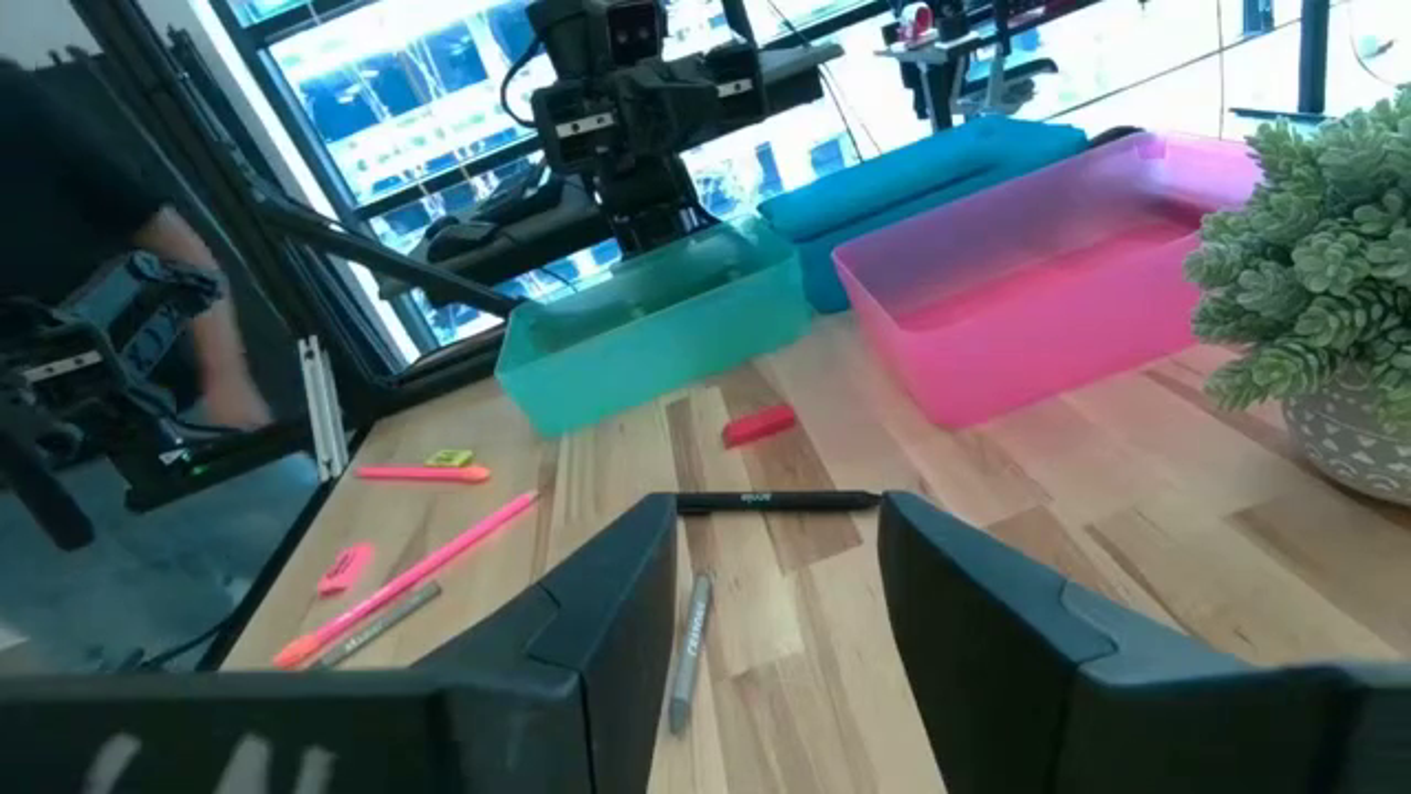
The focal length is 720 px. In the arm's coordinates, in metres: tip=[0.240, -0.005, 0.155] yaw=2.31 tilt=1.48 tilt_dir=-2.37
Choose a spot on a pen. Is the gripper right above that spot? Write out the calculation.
Pen: at (772, 499)
Spot straight below the gripper: below the picture
Offset right in the picture ≈ -0.035 m
Offset up in the picture ≈ 0.245 m
Picture right, in the arm's axes = (cos(yaw), sin(yaw)) = (cos(2.31), sin(2.31)) = (-0.674, 0.739)
Picture up, in the arm's axes = (-sin(yaw), cos(yaw)) = (-0.739, -0.674)
Move = offset right × picture right + offset up × picture up = -0.035 × (-0.674, 0.739) + 0.245 × (-0.739, -0.674) = (-0.157, -0.191) m
New position = tip + move = (0.240, -0.005) + (-0.157, -0.191) = (0.083, -0.196) m
Length of the move = √((-0.157)² + (-0.191)²) = 0.247 m
Lined up (within 0.02 m)? 0.247 ≥ 0.02, so no
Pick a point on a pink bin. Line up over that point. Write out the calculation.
Pink bin: at (1017, 334)
Spot straight below the gripper: below the picture
Offset right in the picture ≈ 0.114 m
Offset up in the picture ≈ 0.265 m
Picture right, in the arm's axes = (cos(yaw), sin(yaw)) = (cos(2.31), sin(2.31)) = (-0.674, 0.739)
Picture up, in the arm's axes = (-sin(yaw), cos(yaw)) = (-0.739, -0.674)
Move = offset right × picture right + offset up × picture up = 0.114 × (-0.674, 0.739) + 0.265 × (-0.739, -0.674) = (-0.273, -0.094) m
New position = tip + move = (0.240, -0.005) + (-0.273, -0.094) = (-0.033, -0.099) m
Length of the move = √((-0.273)² + (-0.094)²) = 0.289 m
Lined up before moving (within 0.02 m)? 0.289 ≥ 0.02, so no
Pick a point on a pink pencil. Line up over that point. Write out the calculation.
Pink pencil: at (305, 647)
Spot straight below the gripper: below the picture
Offset right in the picture ≈ -0.336 m
Offset up in the picture ≈ 0.232 m
Picture right, in the arm's axes = (cos(yaw), sin(yaw)) = (cos(2.31), sin(2.31)) = (-0.674, 0.739)
Picture up, in the arm's axes = (-sin(yaw), cos(yaw)) = (-0.739, -0.674)
Move = offset right × picture right + offset up × picture up = -0.336 × (-0.674, 0.739) + 0.232 × (-0.739, -0.674) = (0.055, -0.405) m
New position = tip + move = (0.240, -0.005) + (0.055, -0.405) = (0.295, -0.410) m
Length of the move = √(0.055² + (-0.405)²) = 0.409 m
Lined up before moving (within 0.02 m)? 0.409 ≥ 0.02, so no
